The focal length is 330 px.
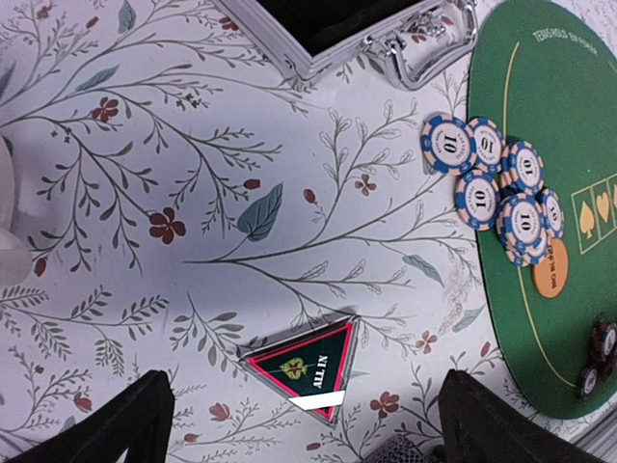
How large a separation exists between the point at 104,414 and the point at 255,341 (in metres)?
0.10

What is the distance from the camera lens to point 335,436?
0.557 ft

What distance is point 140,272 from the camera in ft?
0.50

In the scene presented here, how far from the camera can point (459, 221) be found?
19.4 centimetres

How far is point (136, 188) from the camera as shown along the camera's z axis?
0.507ft

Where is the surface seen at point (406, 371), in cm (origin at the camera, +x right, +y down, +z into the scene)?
(6.1, 8.8, 18.1)

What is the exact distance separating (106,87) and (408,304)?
0.22m

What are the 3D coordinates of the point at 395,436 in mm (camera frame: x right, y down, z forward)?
(58, 135, 178)

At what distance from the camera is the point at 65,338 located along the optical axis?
140 millimetres

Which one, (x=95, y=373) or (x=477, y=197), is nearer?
(x=95, y=373)

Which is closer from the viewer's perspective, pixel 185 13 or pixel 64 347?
pixel 64 347

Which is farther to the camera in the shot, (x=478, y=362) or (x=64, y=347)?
(x=478, y=362)

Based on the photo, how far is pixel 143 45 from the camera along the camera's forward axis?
0.16 m

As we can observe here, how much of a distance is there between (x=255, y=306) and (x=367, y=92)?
13.9 cm

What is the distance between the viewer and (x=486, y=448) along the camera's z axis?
0.07 metres

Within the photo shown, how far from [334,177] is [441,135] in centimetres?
7.7

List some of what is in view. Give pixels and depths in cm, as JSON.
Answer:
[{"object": "orange button", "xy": [549, 269], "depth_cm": 20.6}]

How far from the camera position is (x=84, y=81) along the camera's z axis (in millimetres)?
149
